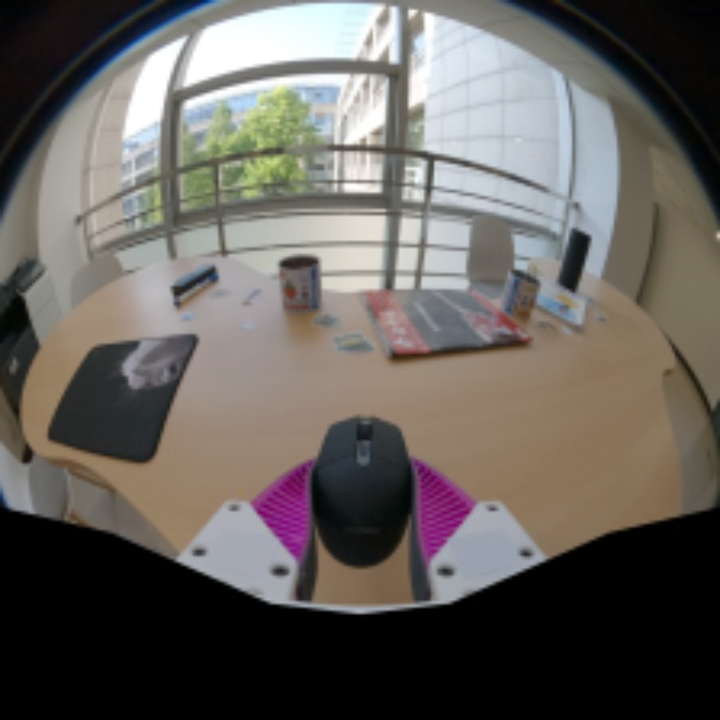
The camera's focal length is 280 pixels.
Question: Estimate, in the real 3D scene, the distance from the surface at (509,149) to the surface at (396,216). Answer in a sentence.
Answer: A string stretched from the surface at (509,149) to the surface at (396,216) would measure 44.4 in.

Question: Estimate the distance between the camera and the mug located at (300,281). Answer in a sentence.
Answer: The camera is separated from the mug located at (300,281) by 17.4 in.

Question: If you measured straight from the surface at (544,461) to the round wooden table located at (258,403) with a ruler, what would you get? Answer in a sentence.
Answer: A straight line from the surface at (544,461) to the round wooden table located at (258,403) would be 13.5 in long.

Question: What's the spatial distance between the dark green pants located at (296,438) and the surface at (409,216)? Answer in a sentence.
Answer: I can't find the dark green pants in this picture.

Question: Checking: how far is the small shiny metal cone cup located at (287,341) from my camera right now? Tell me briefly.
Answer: I can't spot any small shiny metal cone cup.

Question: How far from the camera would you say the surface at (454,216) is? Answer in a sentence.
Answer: The surface at (454,216) has a depth from the camera of 65.2 in.

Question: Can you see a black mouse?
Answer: Yes.

